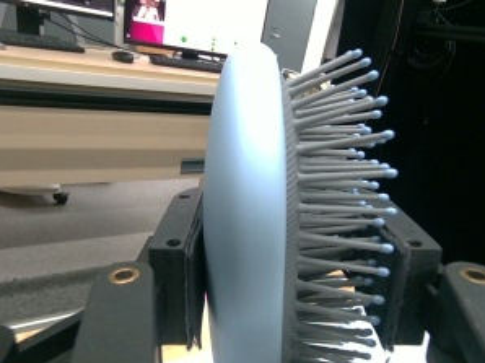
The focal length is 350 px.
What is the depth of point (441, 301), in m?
0.071
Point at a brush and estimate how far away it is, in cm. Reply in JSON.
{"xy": [311, 288], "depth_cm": 8.1}
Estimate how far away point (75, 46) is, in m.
1.296
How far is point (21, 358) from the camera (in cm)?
5.9
